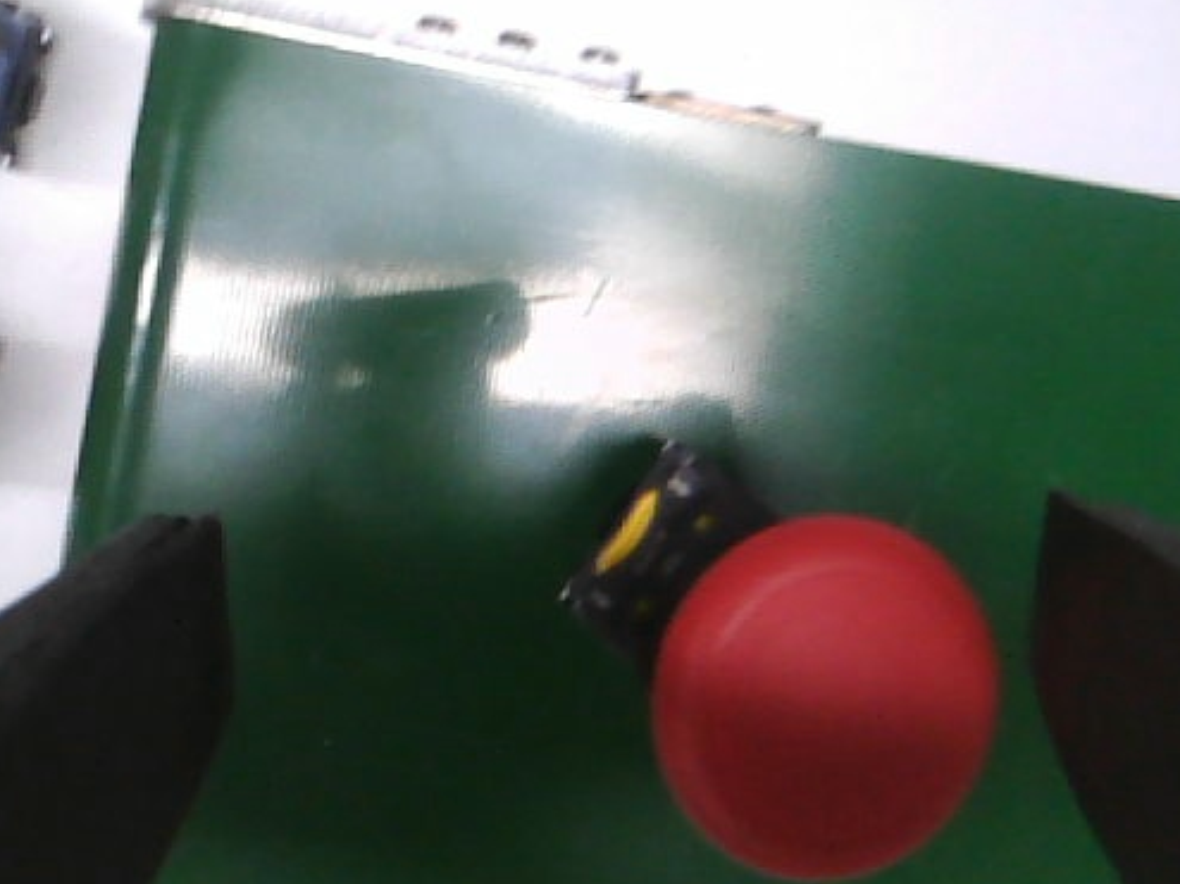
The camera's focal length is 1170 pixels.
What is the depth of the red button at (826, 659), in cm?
12.7
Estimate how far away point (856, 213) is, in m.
0.20
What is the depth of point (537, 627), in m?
0.20
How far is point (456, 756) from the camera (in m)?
0.19
